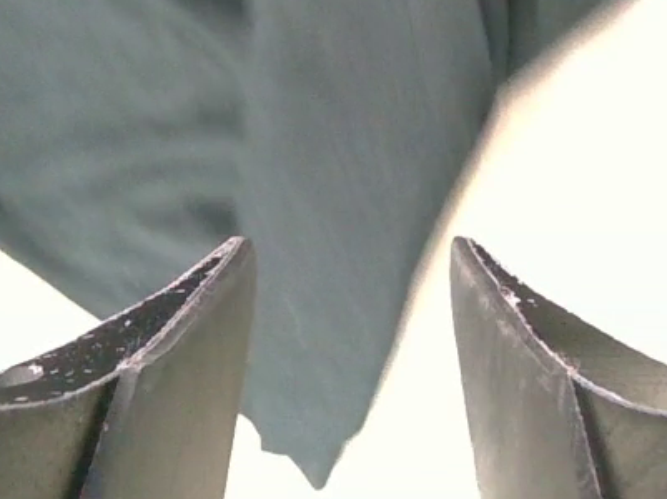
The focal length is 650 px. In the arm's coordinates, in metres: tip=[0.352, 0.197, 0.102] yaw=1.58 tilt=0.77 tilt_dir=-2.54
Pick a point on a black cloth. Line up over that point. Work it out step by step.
Black cloth: at (318, 421)
Spot straight below the gripper: (468, 167)
Offset right in the image ≈ -0.066 m
Offset up in the image ≈ -0.127 m
Image right, in the arm's axes = (cos(yaw), sin(yaw)) = (cos(1.58), sin(1.58)) = (-0.009, 1.000)
Image up, in the arm's axes = (-sin(yaw), cos(yaw)) = (-1.000, -0.009)
Move = offset right × image right + offset up × image up = -0.066 × (-0.009, 1.000) + (-0.127) × (-1.000, -0.009) = (0.128, -0.065) m
Target = tip + move = (0.352, 0.197) + (0.128, -0.065) = (0.480, 0.132) m
Length of the move = √(0.128² + (-0.065)²) = 0.144 m
Lined up before the move (within 0.02 m)? 0.144 ≥ 0.02, so no
